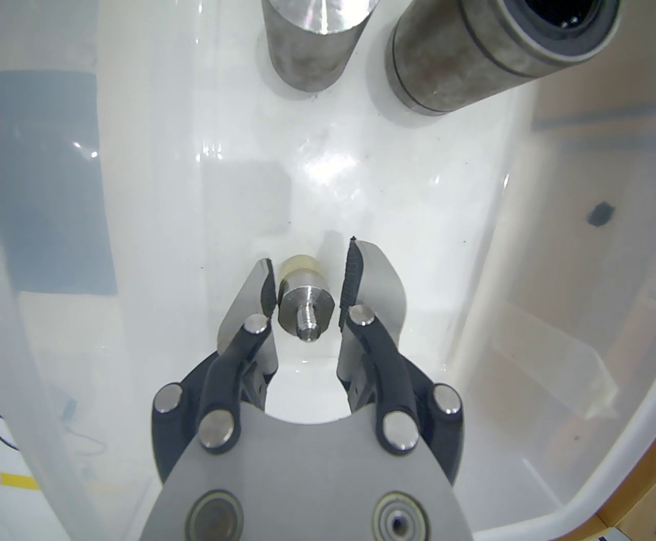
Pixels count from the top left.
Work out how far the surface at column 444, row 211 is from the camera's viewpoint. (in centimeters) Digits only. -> 14.1
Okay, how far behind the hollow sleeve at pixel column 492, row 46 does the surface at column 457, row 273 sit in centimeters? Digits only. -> 9.2
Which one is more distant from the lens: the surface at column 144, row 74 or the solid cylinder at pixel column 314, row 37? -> surface at column 144, row 74
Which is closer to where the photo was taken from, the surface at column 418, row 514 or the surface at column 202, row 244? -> surface at column 418, row 514
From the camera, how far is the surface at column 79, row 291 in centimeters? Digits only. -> 13.6
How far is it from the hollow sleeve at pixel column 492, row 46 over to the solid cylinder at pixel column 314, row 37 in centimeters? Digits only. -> 5.2
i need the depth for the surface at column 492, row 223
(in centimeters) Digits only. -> 14.5
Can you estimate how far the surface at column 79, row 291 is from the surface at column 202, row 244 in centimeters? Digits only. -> 7.9
